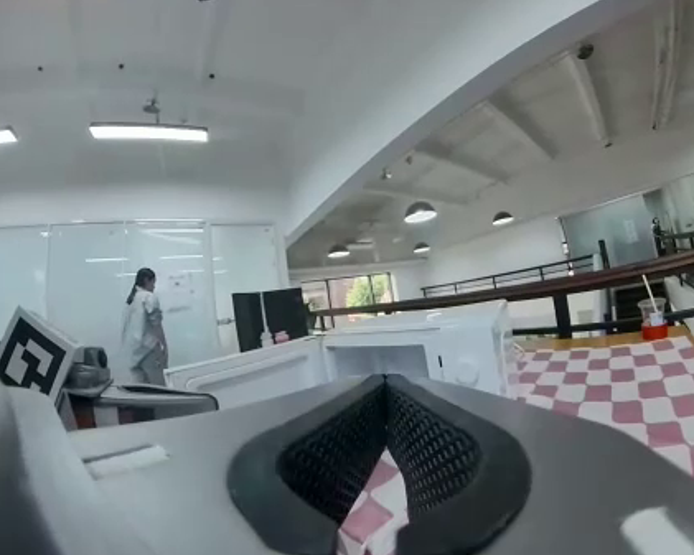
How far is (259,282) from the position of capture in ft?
11.51

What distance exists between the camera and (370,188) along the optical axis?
448.4 cm

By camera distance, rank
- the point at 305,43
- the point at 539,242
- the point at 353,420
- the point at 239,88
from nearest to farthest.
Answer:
the point at 353,420 → the point at 305,43 → the point at 239,88 → the point at 539,242

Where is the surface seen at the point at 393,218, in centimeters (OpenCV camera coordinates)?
(100.4, -130.5, 531.6)

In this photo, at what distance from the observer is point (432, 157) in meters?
3.73

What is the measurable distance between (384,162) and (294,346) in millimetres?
1780

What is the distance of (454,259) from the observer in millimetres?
5203

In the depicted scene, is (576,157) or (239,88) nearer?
(239,88)

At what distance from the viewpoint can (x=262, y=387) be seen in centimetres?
55.5

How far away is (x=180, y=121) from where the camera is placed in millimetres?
2584

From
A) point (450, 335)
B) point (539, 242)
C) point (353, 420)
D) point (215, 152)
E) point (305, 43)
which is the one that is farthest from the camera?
point (539, 242)

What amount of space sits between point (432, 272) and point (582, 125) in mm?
4221

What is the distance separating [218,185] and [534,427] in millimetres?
3966

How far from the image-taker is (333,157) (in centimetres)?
236.8

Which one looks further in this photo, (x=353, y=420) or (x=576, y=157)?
(x=576, y=157)

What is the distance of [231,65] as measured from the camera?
6.844ft

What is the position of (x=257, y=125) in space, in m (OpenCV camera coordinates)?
(-1.256, -1.981, 2.956)

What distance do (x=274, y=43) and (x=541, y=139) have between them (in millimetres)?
4567

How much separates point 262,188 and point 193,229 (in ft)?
3.71

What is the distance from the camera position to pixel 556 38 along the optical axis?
0.65 metres

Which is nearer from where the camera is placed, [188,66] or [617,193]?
[188,66]

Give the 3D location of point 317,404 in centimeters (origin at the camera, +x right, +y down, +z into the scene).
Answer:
(-1.2, 4.6, 8.8)

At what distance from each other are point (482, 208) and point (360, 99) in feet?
13.80
